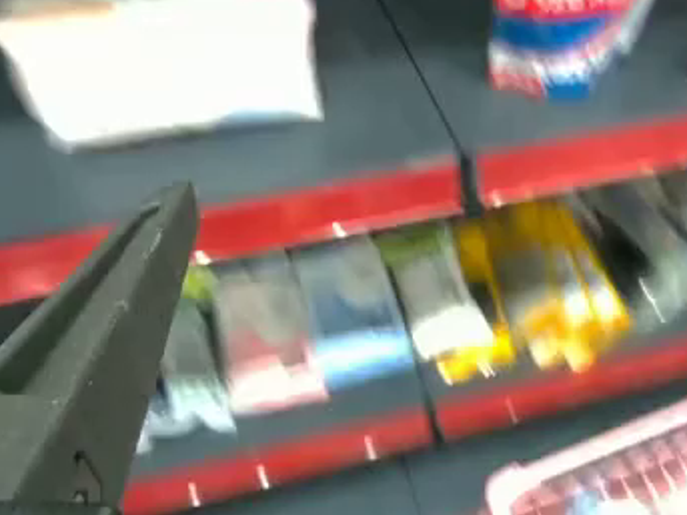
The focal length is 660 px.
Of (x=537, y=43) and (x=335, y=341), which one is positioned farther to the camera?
(x=335, y=341)

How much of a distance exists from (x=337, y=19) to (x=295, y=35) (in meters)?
0.18

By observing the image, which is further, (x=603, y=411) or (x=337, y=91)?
(x=603, y=411)

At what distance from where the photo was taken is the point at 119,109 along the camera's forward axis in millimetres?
478

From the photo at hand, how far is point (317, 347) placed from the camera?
2.664ft

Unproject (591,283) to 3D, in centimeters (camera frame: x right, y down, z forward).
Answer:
(32.1, 3.4, 82.1)

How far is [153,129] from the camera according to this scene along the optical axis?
498 millimetres

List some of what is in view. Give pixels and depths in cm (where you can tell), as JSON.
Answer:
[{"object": "white tissue pack", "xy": [159, 47], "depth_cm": 44.9}, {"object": "pink-and-white cart", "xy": [657, 487]}]

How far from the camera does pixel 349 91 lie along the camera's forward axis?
54.4 centimetres

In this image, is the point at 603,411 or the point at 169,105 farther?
the point at 603,411

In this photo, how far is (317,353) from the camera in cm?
80.9

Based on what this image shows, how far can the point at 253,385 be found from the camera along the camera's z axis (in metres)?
0.80

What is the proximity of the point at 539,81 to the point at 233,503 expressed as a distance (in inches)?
34.95

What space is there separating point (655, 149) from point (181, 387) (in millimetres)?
582

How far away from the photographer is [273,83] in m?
0.49

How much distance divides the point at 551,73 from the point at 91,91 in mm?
345

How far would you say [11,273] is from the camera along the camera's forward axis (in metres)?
0.46

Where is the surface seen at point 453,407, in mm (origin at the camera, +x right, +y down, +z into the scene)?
(139, 186, 813)
